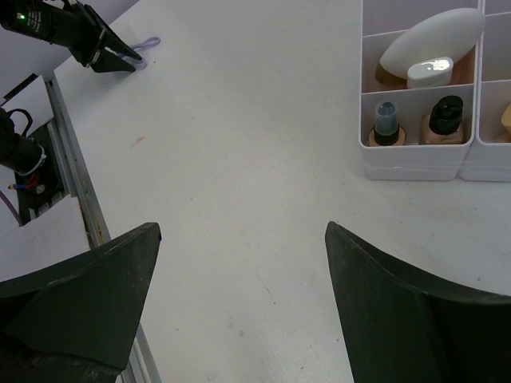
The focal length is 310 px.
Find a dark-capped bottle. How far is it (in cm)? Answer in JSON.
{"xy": [445, 116], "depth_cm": 25.6}
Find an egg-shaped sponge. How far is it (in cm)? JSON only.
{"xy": [431, 40], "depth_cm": 25.7}
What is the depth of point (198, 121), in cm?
49.5
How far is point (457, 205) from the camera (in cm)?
31.2
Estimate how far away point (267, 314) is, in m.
0.334
